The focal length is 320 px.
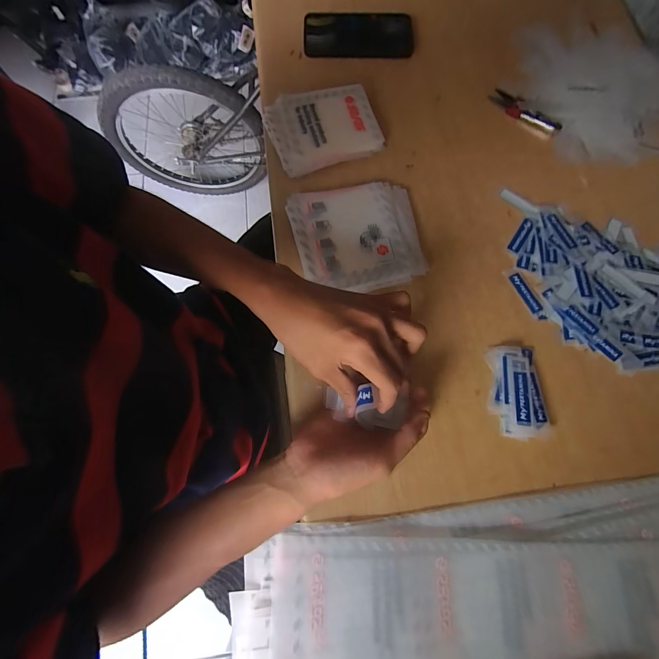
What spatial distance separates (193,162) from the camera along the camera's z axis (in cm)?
101.0

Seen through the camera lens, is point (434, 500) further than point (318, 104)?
No

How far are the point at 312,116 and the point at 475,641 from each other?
0.566 m

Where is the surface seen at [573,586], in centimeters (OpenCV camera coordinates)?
(21.2, 22.3, 28.0)

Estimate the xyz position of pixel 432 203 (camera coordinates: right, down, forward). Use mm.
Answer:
(128, -157, 401)

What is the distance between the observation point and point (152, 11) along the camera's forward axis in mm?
1323

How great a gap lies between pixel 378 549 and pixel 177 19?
1819mm

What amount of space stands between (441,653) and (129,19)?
7.184 feet

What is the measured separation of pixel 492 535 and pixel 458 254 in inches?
11.33

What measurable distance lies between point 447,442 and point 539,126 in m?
0.429

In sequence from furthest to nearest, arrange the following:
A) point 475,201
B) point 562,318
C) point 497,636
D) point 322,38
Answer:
point 322,38
point 475,201
point 562,318
point 497,636

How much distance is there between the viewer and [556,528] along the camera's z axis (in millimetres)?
295

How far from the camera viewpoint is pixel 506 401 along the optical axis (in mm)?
327

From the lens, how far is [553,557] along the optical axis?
0.933ft

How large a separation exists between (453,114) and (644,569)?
0.544m

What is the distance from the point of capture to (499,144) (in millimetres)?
428

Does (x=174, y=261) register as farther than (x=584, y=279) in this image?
No

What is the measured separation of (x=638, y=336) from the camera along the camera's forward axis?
1.134 feet

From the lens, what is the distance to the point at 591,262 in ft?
1.223

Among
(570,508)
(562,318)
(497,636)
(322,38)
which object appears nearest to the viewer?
(497,636)

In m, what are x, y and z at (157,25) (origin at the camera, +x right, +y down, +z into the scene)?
(-0.704, -1.247, 1.322)

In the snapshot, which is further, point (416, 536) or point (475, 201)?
point (475, 201)

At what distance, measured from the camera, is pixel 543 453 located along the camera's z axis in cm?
31.6
